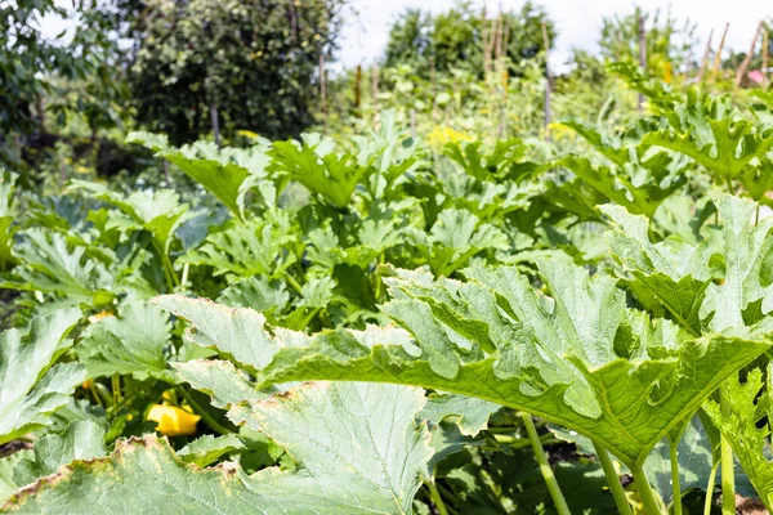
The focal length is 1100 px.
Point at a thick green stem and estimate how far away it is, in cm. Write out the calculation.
Location: (204, 413)
Opposite edges: (178, 388), (227, 433)
Span in pixels = √((227 − 178)² + (433 − 388)²) = 67 px
Real span ≈ 9.4 cm
Depth = focal length × real span ÷ span in pixels = 1100 × 9.4 ÷ 67 = 154.3 cm
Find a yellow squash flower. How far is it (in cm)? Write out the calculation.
Location: (173, 420)
Opposite edges: (148, 412), (195, 428)
Span in pixels = √((195 − 148)² + (428 − 412)²) = 50 px
Real span ≈ 7.6 cm
Depth = focal length × real span ÷ span in pixels = 1100 × 7.6 ÷ 50 = 167.2 cm
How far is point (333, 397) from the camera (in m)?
1.15
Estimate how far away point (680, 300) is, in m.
1.14
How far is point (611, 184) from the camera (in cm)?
173.4
